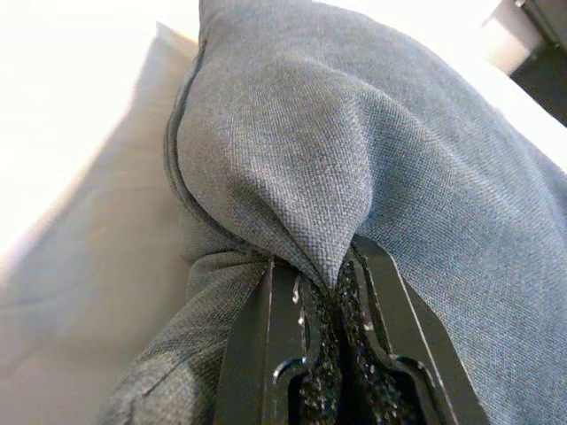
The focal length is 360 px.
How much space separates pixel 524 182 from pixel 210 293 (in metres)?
0.120

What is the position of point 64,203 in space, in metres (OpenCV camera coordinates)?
(-0.117, -0.005, 0.187)

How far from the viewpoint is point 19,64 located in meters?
0.223

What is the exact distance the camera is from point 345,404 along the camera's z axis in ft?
0.214

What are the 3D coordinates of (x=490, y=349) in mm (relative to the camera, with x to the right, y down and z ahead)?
(56, 37, 96)

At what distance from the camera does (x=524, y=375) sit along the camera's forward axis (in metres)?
0.097

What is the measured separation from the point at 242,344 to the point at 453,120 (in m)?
0.116

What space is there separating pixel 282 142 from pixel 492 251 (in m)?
0.072

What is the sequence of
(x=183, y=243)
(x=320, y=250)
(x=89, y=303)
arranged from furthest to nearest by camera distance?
(x=89, y=303) → (x=183, y=243) → (x=320, y=250)

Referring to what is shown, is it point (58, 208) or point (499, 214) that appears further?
point (58, 208)

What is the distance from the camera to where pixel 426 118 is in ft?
0.418

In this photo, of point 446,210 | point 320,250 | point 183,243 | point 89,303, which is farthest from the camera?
point 89,303

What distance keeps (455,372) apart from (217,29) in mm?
207

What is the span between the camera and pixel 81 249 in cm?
17.9

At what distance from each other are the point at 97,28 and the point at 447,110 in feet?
0.930

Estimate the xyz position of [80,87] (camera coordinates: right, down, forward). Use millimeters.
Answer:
(-139, -86, 240)

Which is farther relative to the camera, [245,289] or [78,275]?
[78,275]

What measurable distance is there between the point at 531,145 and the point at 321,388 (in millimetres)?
174

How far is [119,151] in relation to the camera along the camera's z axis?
0.227m

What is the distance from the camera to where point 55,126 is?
0.692 feet

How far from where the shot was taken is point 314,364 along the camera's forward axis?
0.206 feet

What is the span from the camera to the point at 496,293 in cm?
10.5

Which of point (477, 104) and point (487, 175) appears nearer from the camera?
point (487, 175)
